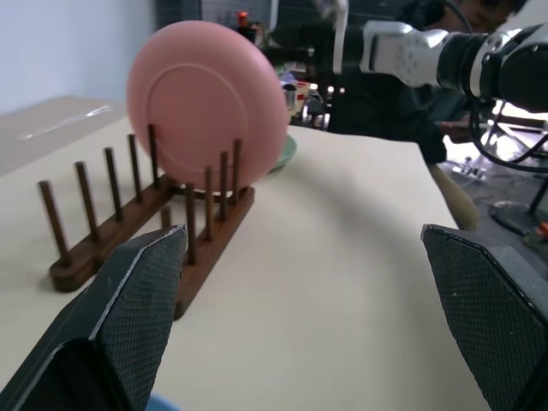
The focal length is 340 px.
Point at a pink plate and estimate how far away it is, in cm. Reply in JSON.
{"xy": [202, 85], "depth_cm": 34.7}
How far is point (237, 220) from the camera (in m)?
0.38
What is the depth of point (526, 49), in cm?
29.3
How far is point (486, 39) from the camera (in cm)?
33.0
